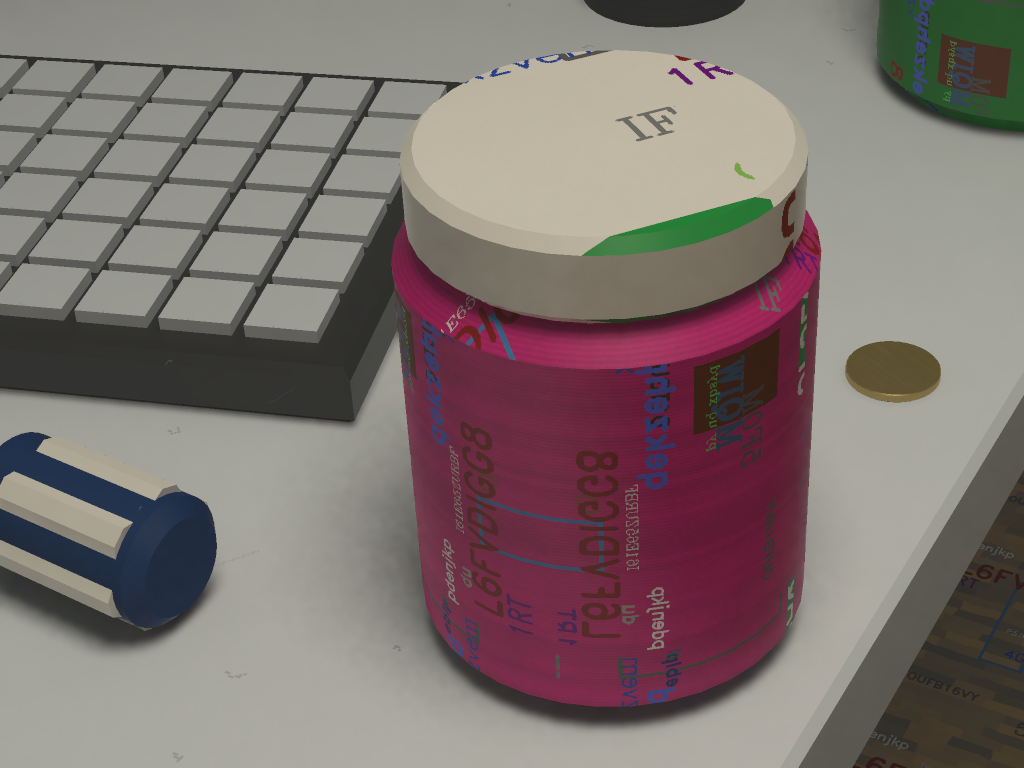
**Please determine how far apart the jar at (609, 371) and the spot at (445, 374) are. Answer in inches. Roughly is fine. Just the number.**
1

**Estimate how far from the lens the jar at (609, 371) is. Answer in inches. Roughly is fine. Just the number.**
11

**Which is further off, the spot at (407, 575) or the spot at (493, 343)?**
spot at (407, 575)

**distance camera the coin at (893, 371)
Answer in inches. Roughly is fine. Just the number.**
16

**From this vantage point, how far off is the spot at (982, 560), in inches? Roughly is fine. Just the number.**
63

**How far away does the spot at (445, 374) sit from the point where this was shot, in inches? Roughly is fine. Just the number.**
12

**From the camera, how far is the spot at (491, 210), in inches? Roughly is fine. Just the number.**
11

